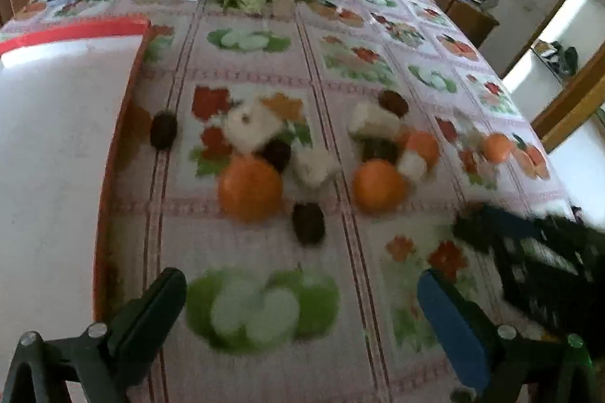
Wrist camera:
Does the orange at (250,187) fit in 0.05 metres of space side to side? yes
